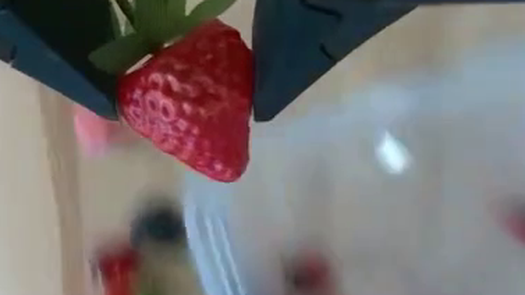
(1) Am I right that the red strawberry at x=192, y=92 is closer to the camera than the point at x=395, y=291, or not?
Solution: Yes
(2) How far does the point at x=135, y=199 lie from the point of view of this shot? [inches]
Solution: 8.8
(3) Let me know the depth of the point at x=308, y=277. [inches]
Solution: 8.8
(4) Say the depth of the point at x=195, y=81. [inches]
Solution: 3.5
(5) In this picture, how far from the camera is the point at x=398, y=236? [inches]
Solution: 8.5
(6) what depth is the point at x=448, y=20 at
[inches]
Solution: 8.0
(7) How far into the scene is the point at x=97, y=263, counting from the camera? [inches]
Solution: 9.0
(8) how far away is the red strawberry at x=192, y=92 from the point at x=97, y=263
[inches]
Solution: 6.8
